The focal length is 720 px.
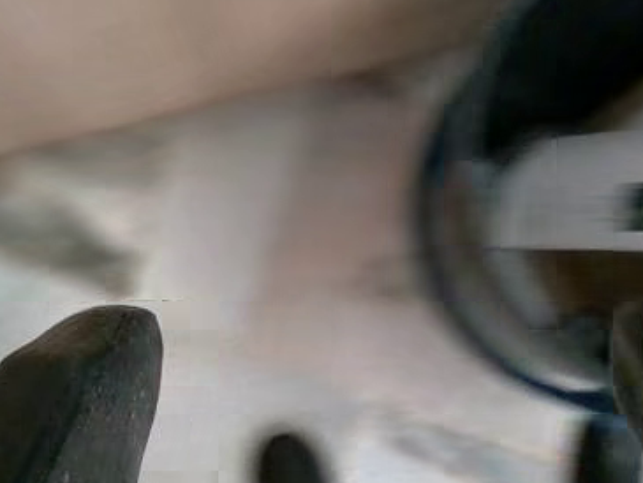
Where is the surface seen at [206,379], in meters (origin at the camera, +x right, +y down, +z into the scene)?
(-0.100, 0.121, 0.627)

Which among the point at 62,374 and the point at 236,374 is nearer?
the point at 62,374

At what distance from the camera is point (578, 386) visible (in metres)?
0.403

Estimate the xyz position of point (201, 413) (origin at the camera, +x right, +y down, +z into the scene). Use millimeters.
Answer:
(-104, 149, 622)

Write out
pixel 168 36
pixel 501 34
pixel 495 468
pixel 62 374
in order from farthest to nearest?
pixel 495 468
pixel 168 36
pixel 501 34
pixel 62 374

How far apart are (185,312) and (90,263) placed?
9.7 cm

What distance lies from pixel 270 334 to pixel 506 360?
0.273 m

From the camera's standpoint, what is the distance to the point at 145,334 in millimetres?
93

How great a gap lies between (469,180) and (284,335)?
0.288 meters

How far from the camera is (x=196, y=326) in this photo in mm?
636

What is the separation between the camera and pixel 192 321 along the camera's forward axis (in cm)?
63.7

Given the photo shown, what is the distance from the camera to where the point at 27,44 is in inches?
16.51

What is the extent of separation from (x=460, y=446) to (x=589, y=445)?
11.4cm

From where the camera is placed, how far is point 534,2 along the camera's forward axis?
0.411 m

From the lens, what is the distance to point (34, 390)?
2.82 inches

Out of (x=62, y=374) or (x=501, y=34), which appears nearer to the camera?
(x=62, y=374)

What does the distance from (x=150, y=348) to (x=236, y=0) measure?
37.7 cm

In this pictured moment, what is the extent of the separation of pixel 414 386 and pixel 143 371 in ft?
1.825

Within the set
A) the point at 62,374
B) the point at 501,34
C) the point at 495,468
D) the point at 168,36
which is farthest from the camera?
the point at 495,468

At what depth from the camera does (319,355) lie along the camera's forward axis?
24.89 inches

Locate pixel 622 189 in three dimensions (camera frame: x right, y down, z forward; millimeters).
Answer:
(221, -38, 524)

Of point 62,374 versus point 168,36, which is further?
point 168,36

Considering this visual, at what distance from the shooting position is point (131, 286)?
0.642 m
